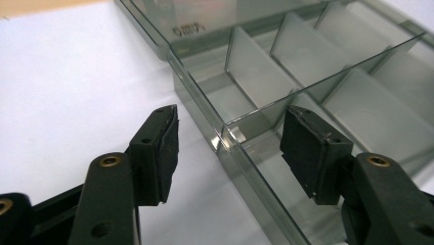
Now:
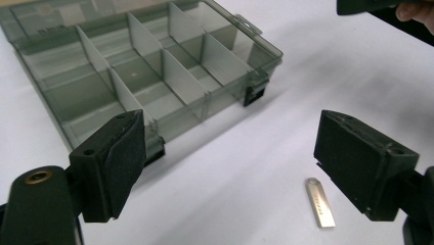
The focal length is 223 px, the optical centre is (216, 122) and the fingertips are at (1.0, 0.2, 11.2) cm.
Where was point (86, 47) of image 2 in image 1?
[235, 50]
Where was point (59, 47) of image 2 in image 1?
[206, 50]
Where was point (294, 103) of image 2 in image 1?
out of view
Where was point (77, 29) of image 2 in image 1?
[234, 30]
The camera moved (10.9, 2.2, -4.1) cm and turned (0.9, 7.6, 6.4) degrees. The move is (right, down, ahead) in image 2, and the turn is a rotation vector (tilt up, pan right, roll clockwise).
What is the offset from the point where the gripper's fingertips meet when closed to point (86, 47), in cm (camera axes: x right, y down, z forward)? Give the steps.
Same point in image 1: (235, 50)
Lens distortion: small
Without the rotation = (235, 50) rotated by (-0.9, -7.6, -6.4) degrees = (197, 54)
Disparity in x = 197 − 86 = 111 px
Pixels from centre = 197 − 216 = -19 px
Depth = (focal length × move right − pixels from centre × move ahead) ÷ disparity = (223 × 10.9 − (-19) × (-4.1)) ÷ 111 = (2430.7 − 77.9) ÷ 111 = 2352.8 ÷ 111 = 21.2 cm
Right of the camera ≈ -12.5 cm
Down from the camera ≈ -7.2 cm
Offset = (right, down, depth) − fingertips = (-12.5, -7.2, 21.2) − (1.0, 0.2, 11.2) = (-13.5, -7.4, 10.0) cm
Between the fingers? no
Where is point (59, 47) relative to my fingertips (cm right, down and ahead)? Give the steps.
Same point in image 1: (206, 50)
Lens distortion: small
Without the rotation = (206, 50) rotated by (-0.9, -7.6, -6.4) degrees = (168, 56)
Disparity in x = 168 − 59 = 109 px
Pixels from centre = 168 − 216 = -48 px
Depth = (focal length × move right − pixels from centre × move ahead) ÷ disparity = (223 × 10.9 − (-48) × (-4.1)) ÷ 109 = (2430.7 − 196.8) ÷ 109 = 2233.9 ÷ 109 = 20.5 cm
Right of the camera ≈ -14.6 cm
Down from the camera ≈ -7.0 cm
Offset = (right, down, depth) − fingertips = (-14.6, -7.0, 20.5) − (1.0, 0.2, 11.2) = (-15.6, -7.2, 9.3) cm
Between the fingers? no
